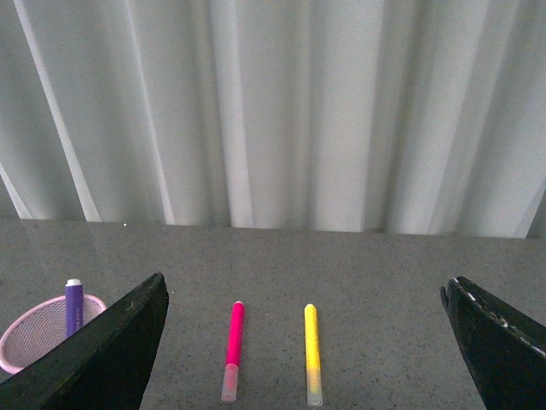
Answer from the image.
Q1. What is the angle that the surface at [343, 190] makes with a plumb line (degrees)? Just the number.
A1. 4

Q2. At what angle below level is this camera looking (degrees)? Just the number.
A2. 28

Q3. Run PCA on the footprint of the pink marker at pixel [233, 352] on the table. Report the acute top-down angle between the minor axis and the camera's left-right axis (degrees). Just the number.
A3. 1

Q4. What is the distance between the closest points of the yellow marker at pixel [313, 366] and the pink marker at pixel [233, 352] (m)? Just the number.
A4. 0.076

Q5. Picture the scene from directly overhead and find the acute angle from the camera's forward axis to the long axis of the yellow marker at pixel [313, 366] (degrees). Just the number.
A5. 4

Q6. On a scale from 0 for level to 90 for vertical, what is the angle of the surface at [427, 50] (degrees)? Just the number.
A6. 88

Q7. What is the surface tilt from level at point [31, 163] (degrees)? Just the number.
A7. 85

